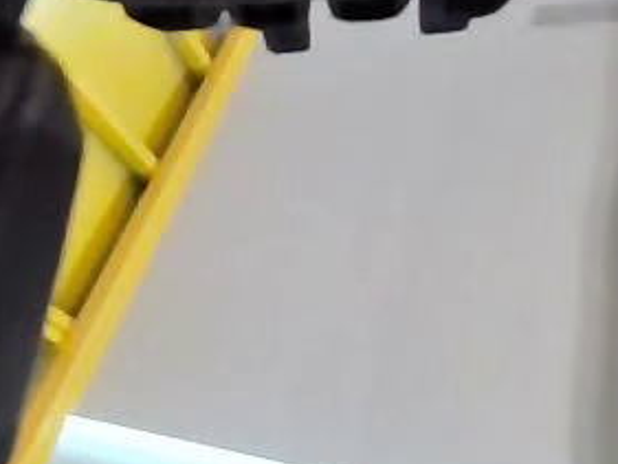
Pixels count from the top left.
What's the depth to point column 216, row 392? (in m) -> 0.861
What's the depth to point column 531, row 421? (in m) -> 0.763
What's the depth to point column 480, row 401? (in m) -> 0.783
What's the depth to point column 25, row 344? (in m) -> 0.062
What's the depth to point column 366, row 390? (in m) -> 0.814
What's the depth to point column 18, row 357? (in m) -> 0.063
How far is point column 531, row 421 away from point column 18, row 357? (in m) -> 0.768
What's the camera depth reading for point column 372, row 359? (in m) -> 0.829
